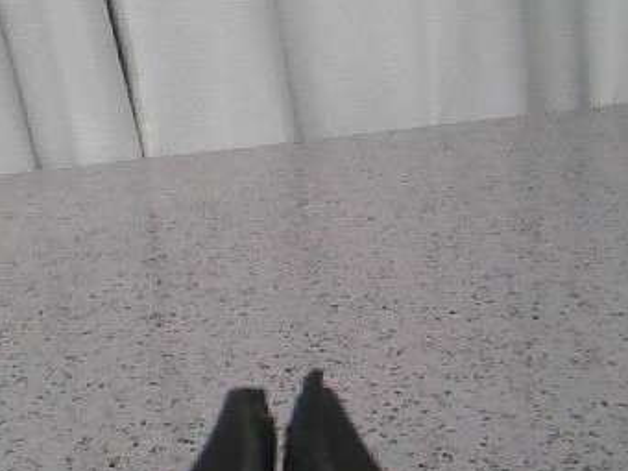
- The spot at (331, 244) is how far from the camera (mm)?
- 440 mm or so.
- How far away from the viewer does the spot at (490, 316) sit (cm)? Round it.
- Looks like 36 cm.
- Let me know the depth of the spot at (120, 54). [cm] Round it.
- Somewhere near 59 cm.
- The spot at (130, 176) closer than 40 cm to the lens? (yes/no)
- No
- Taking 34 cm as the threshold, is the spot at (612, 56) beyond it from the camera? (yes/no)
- Yes
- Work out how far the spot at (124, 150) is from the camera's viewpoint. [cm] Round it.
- Roughly 61 cm.
